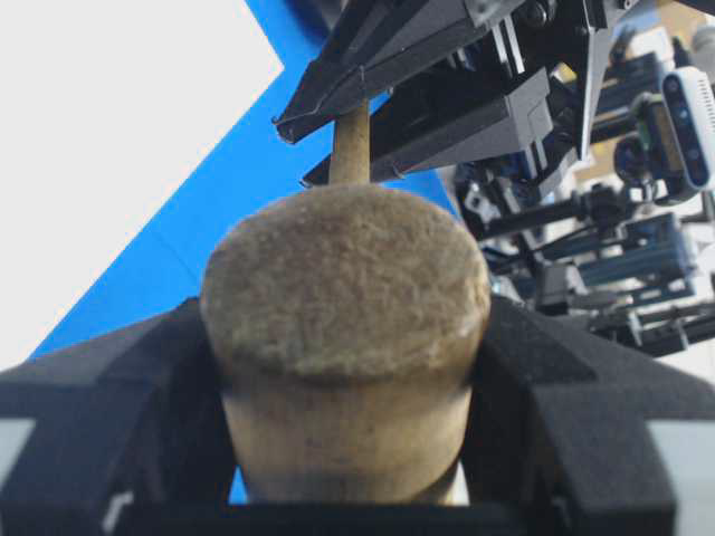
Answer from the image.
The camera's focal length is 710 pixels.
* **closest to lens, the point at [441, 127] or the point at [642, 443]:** The point at [642, 443].
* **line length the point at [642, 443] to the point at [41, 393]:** 8 centimetres.
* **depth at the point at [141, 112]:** 41 centimetres.
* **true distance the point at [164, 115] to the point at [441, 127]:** 23 centimetres.
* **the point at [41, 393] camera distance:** 9 centimetres.
